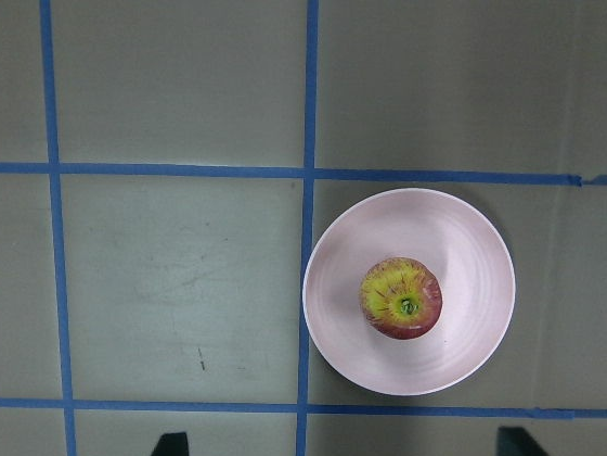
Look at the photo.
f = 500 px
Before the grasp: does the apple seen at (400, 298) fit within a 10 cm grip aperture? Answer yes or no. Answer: Yes.
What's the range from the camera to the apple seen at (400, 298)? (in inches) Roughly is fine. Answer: About 17 in from the camera.
